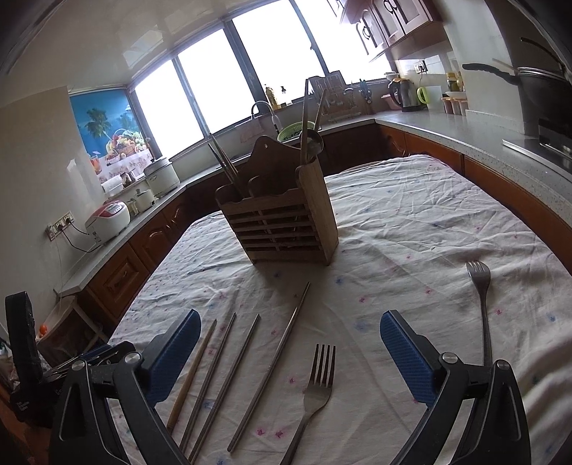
Camera-to-point (x=263, y=237) range in metres?
Answer:
0.328
am i right that point (x=203, y=251) is further from camera than point (x=290, y=74)
Reply YES or NO.
Answer:
NO
Depth to point (x=134, y=334), please. [metres]
Answer:
0.314
Would you say point (x=253, y=118) sits under 3m away from the camera? Reply YES or NO.
Answer:
YES
Relative to the camera, is point (x=138, y=326) nearer than point (x=392, y=92)? Reply YES or NO.
Answer:
YES
